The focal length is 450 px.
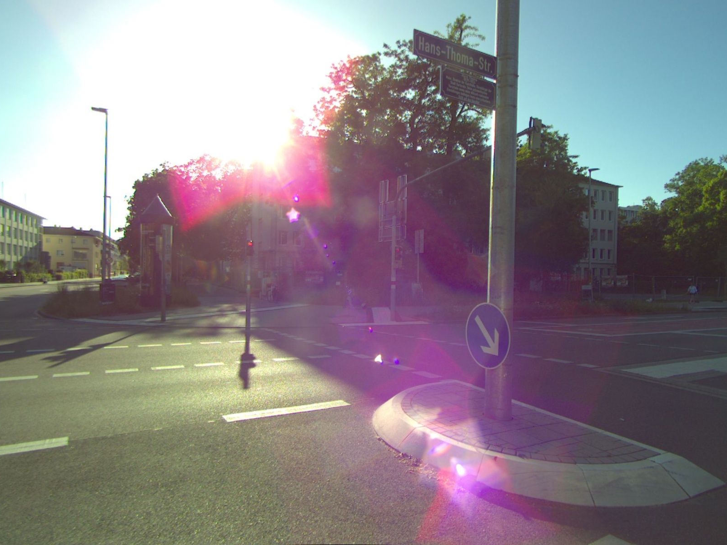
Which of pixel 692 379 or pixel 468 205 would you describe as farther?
pixel 468 205

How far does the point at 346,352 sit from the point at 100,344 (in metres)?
5.64

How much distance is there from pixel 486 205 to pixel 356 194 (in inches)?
329

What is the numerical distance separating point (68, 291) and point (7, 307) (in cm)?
274

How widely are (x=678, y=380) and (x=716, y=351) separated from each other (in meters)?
3.44

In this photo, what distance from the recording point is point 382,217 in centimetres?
1944

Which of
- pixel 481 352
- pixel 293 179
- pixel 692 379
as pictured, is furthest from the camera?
pixel 293 179

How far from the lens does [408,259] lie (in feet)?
89.6

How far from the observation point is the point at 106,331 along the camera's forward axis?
12.5 metres

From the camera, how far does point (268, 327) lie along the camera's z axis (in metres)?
14.2

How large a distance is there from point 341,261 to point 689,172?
261 ft

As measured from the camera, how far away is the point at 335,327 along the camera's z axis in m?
14.8

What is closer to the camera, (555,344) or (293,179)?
(555,344)

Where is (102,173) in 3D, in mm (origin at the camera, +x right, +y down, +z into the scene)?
(-11561, -4207, 19304)

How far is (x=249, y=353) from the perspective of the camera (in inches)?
350

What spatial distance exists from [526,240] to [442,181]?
7325mm

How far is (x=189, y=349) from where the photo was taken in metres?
9.11

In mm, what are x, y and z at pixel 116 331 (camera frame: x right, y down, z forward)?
(-7185, 1648, 12678)

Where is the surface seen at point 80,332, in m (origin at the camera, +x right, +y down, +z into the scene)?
(-7.95, 1.62, 12.17)

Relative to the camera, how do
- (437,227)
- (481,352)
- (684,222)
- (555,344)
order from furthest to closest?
(684,222) → (437,227) → (555,344) → (481,352)

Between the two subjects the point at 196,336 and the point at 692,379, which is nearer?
the point at 692,379

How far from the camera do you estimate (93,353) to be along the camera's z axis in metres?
8.55

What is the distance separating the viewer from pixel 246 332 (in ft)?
41.4
